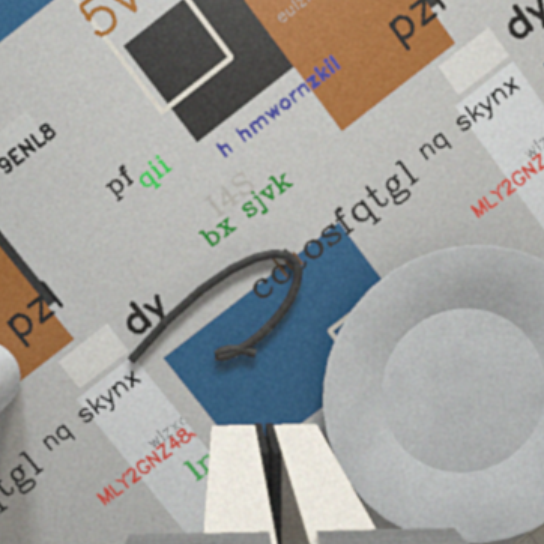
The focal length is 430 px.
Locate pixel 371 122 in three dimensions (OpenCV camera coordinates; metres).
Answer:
(0.071, -0.109, 0.323)

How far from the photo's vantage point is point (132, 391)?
30.8cm

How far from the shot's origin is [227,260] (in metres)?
0.314

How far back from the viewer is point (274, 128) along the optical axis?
316 millimetres

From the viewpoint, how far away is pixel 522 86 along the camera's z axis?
33.5cm

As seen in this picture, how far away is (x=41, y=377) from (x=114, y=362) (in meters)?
0.056

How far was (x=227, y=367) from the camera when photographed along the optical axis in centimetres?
31.6

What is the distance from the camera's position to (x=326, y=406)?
1.008 ft

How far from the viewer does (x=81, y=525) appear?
306mm

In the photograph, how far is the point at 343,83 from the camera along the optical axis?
320mm

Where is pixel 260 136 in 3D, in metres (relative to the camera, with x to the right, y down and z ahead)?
(-0.010, -0.099, 0.315)
